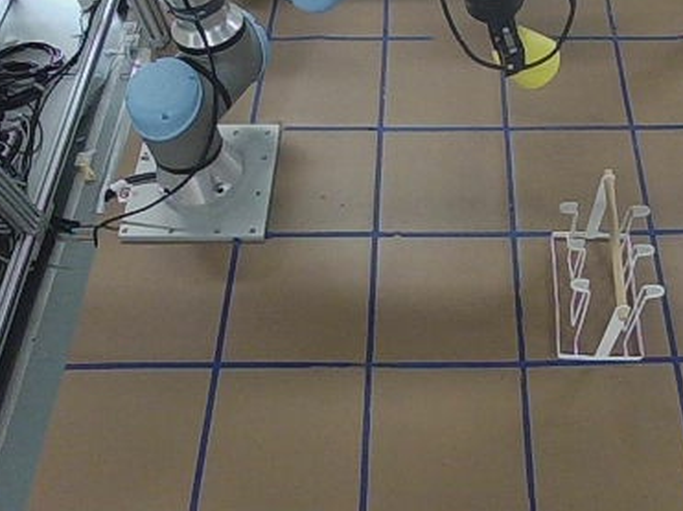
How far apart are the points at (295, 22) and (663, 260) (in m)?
0.903
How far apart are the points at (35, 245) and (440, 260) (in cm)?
143.2
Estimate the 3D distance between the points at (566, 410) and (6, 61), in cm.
227.9
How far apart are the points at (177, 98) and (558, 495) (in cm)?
81.0
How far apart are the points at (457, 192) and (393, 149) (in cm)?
15.5
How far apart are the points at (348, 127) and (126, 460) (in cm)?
69.1
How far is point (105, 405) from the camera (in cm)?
103.2
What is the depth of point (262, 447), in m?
1.002
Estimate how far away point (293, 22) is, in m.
1.445
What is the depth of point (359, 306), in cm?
111.3
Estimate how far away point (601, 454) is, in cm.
98.9
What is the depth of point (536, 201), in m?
1.215
